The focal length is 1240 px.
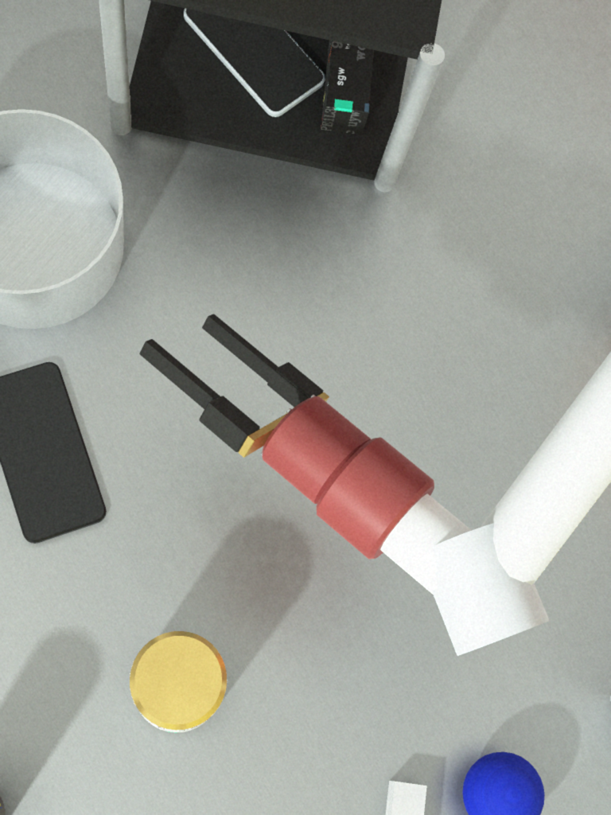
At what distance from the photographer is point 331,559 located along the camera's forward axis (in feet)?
3.573

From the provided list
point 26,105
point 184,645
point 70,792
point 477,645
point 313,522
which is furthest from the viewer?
point 26,105

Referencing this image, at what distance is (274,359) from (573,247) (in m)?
0.314

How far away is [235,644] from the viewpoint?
106.1 cm

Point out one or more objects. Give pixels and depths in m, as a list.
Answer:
- phone (45, 455): 1.079 m
- ball (503, 786): 0.988 m

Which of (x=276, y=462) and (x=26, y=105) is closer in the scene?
(x=276, y=462)

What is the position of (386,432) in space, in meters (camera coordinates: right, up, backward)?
(0.073, -0.023, -1.126)

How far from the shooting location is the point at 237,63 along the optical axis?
1188 millimetres

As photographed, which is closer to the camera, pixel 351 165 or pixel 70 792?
pixel 70 792

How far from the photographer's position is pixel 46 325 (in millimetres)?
1114

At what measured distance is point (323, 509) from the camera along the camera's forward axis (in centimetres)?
85.7

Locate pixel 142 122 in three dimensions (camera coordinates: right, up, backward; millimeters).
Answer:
(-154, 269, -1170)

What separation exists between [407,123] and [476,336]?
21.5 cm

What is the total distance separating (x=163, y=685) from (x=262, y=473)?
23.5 cm

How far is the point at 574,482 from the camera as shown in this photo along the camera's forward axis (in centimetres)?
81.5

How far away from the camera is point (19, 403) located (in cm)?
108.9

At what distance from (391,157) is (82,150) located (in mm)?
278

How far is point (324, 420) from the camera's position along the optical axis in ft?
2.843
